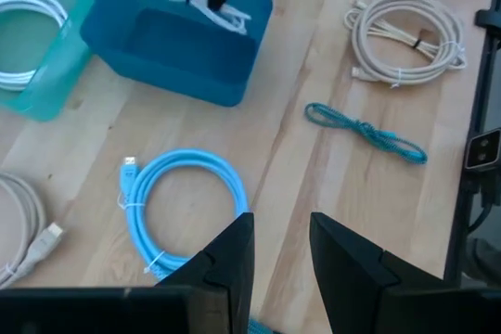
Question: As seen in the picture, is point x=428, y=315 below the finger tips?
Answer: yes

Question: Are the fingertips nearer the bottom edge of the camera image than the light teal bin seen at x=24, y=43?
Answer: yes

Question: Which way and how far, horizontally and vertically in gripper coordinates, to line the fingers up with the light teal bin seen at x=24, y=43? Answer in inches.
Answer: 12 in to the left; 3 in up

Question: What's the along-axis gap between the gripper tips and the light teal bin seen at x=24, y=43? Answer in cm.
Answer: ~31 cm

